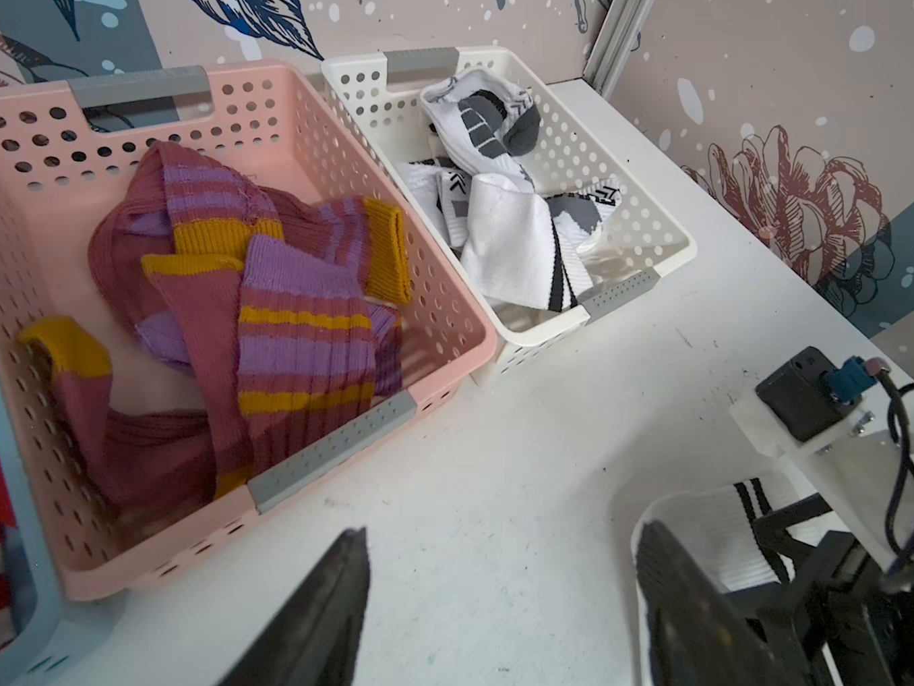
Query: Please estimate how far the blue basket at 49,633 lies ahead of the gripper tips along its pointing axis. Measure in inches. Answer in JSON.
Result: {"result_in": 0.9}
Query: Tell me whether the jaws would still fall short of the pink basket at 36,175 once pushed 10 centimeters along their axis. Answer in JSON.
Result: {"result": true}
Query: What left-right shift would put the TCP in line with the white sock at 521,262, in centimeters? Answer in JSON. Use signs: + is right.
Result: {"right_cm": 1.6}
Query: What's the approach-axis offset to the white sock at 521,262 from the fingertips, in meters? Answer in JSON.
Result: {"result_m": 0.218}
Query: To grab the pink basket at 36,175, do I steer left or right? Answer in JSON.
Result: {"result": "left"}
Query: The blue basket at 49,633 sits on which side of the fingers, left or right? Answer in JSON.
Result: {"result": "left"}
